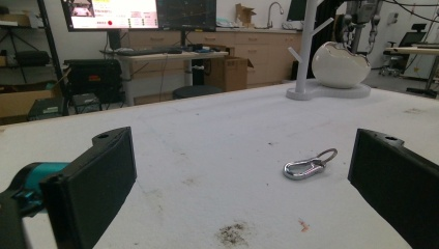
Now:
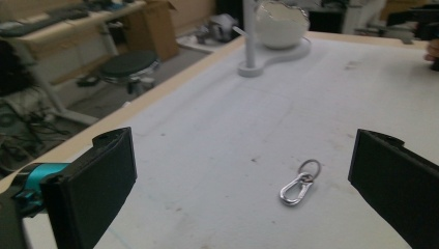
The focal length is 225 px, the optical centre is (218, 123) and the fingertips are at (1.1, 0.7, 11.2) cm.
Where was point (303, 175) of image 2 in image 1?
[316, 159]
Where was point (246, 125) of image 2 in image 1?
[276, 123]
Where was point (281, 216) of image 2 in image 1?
[277, 182]
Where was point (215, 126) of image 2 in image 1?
[246, 119]
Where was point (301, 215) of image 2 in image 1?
[300, 187]
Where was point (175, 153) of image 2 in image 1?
[201, 125]
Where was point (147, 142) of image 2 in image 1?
[181, 115]
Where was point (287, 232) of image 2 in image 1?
[277, 194]
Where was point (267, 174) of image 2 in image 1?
[279, 154]
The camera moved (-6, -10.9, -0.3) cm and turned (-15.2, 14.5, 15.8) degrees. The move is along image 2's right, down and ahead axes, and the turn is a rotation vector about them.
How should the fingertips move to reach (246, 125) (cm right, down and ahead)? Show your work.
Same point in image 1: (276, 123)
Lens distortion: small
With the camera's turn undone = (276, 123) rotated by (15.2, -14.5, -15.8) degrees = (209, 55)
Shift in y = 55 - 125 = -70 px
Pixels from centre = 55 - 123 = -68 px
Depth = (focal length * move down - pixels from centre * move ahead) / shift = (225 * (-10.9) - (-68) * (-0.3)) / (-70) = (-2452.5 - 20.4) / (-70) = -2472.9 / (-70) = 35.3 cm
Right of the camera: about 4.5 cm
Down from the camera: about 0.2 cm
Offset = (right, down, depth) - fingertips = (4.5, 0.2, 35.3) - (1.1, 0.7, 11.2) = (3.4, -0.5, 24.1) cm
Is that point where the fingertips would close? no
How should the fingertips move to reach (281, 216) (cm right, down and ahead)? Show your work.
Same point in image 1: (277, 182)
Lens distortion: small
With the camera's turn undone = (277, 182) rotated by (15.2, -14.5, -15.8) degrees = (223, 111)
Shift in y = 111 - 216 = -105 px
Pixels from centre = 111 - 123 = -12 px
Depth = (focal length * move down - pixels from centre * move ahead) / shift = (225 * (-10.9) - (-12) * (-0.3)) / (-105) = (-2452.5 - 3.6) / (-105) = -2456.1 / (-105) = 23.4 cm
Right of the camera = (x - centre x) * depth / focal length = (281 - 218) * 23.4 / 225 = 6.6 cm
Down from the camera = (y - centre y) * depth / focal length = (216 - 123) * 23.4 / 225 = 9.7 cm
Offset = (right, down, depth) - fingertips = (6.6, 9.7, 23.4) - (1.1, 0.7, 11.2) = (5.5, 9.0, 12.2) cm
Is that point where the fingertips would close? no
